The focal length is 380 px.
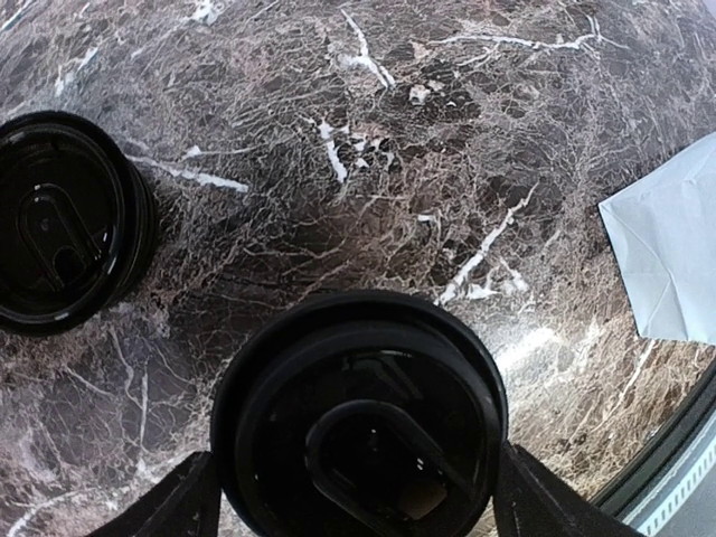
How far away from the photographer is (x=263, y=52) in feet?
0.704

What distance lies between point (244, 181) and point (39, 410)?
0.661 feet

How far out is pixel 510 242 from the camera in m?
0.227

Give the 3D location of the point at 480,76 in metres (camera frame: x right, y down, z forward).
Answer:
(0.092, -0.134, 0.233)

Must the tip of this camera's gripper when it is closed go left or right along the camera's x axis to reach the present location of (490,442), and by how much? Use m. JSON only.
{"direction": "right", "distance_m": 0.038}

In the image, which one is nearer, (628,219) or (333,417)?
(333,417)

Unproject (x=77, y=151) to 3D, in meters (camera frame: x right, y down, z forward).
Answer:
(-0.109, -0.048, 0.123)

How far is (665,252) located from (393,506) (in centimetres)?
22.3

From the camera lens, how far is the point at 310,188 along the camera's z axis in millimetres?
213

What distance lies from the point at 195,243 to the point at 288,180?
0.063m

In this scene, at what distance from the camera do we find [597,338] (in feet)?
0.763

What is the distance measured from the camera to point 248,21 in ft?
0.704

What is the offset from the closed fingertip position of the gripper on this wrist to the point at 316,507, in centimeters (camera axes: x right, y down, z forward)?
(-1.2, 1.6, 0.6)

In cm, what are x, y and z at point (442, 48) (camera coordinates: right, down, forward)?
(6.5, -15.4, 23.1)

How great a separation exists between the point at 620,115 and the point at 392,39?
0.204 meters

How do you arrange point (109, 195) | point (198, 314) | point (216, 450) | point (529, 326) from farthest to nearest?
point (529, 326) → point (198, 314) → point (109, 195) → point (216, 450)

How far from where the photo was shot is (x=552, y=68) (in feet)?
0.798

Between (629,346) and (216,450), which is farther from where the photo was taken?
(629,346)

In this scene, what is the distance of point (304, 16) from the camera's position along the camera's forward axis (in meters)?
0.220

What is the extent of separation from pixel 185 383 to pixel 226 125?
0.151 m

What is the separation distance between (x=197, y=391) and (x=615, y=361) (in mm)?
287

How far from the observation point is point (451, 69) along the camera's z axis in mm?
230

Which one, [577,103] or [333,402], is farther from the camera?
[577,103]

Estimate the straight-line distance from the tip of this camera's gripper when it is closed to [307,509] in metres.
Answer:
0.023

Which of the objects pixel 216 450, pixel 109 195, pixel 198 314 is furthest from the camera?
pixel 198 314

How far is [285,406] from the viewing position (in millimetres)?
99

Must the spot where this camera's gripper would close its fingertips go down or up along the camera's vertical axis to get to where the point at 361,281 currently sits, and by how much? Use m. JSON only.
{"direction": "up", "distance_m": 0.048}
